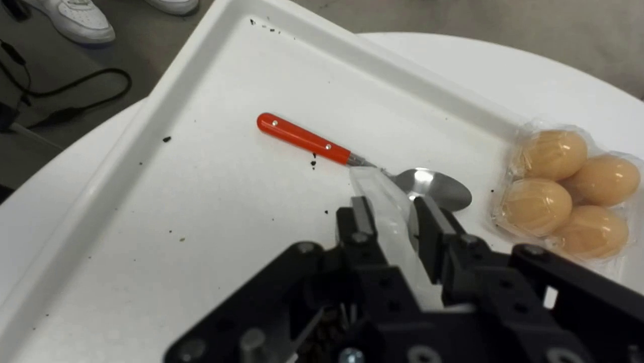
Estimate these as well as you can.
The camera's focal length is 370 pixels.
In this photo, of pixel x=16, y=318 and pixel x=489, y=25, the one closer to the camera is pixel x=16, y=318.
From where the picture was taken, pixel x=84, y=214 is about twenty-seven centimetres away.
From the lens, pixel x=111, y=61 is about one hundred five centimetres away.
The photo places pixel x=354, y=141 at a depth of thirty-three centimetres.
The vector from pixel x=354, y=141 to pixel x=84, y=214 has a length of twenty-two centimetres.
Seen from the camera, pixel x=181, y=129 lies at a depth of thirty-one centimetres.
